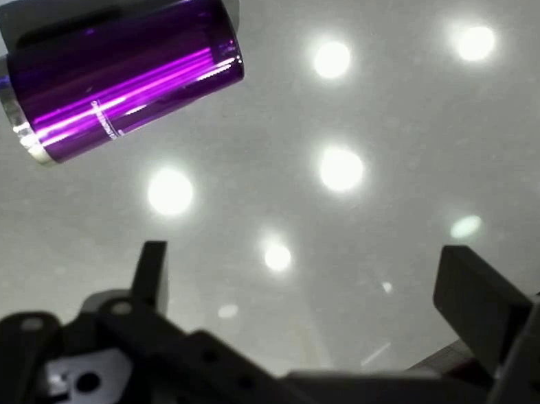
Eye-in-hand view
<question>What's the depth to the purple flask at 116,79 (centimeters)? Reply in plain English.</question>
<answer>Roughly 33 centimeters.</answer>
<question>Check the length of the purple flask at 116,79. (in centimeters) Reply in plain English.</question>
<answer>About 16 centimeters.</answer>
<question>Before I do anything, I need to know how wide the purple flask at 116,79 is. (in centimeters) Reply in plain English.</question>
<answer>About 7 centimeters across.</answer>
